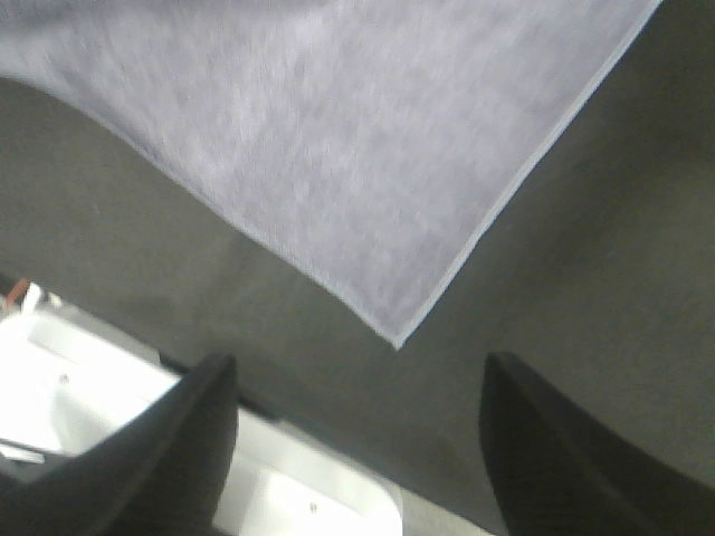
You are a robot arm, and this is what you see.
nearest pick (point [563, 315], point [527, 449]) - point [527, 449]
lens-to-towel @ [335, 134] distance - 35.0 centimeters
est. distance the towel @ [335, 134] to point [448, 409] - 19.3 centimeters
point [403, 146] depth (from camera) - 34.9 centimeters
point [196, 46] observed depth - 34.7 centimeters
